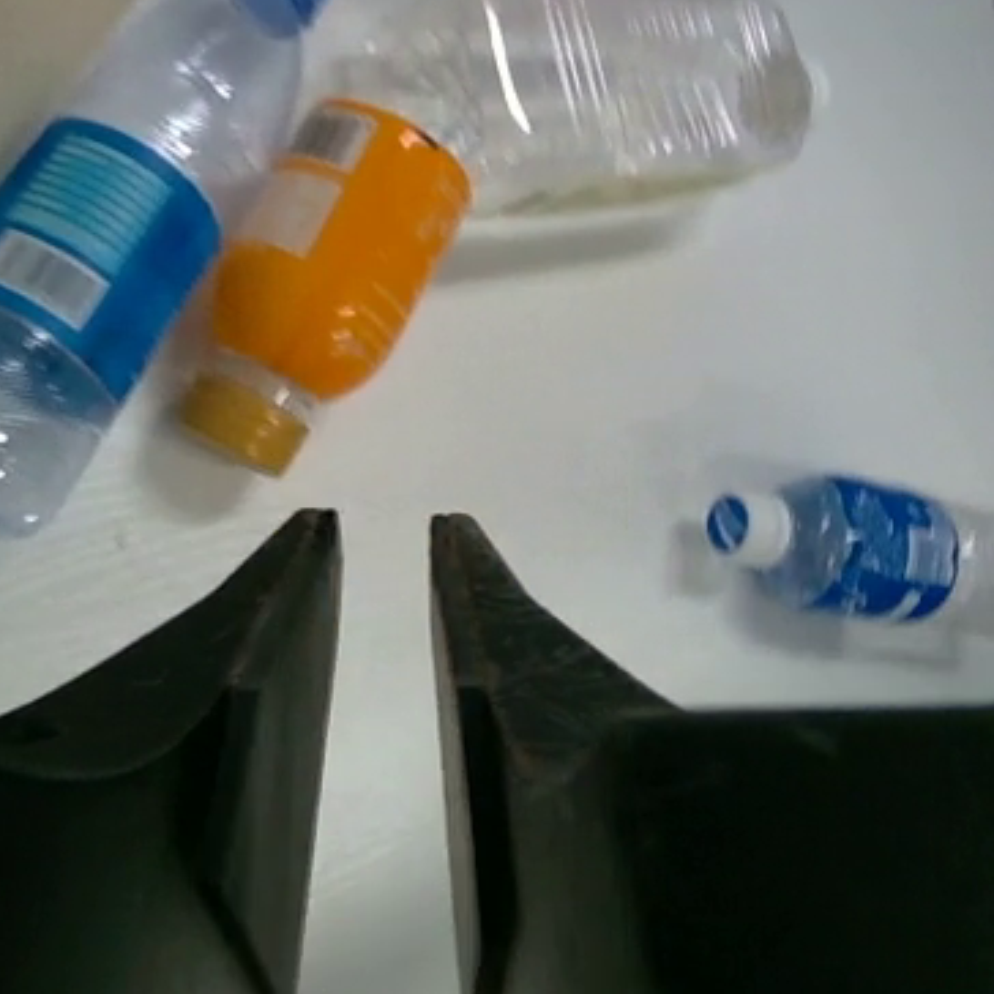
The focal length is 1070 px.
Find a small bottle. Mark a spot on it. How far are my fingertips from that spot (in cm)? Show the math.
Where the fingertips would meet: at (375, 530), depth ≈ 14.9 cm
Small bottle: at (842, 547), depth ≈ 44.5 cm
Forward = object depth - fingertip depth = 44.5 - 14.9 = 29.6 cm
Right of the fingertips ≈ 18.3 cm
Down from the fingertips ≈ 4.0 cm
Total distance = sqrt(forward^2 + right^2 + down^2) = sqrt(29.6^2 + 18.3^2 + 4.0^2) = 35.0 cm
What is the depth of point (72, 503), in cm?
32.9
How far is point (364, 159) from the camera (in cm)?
32.7
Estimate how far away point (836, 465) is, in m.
0.535
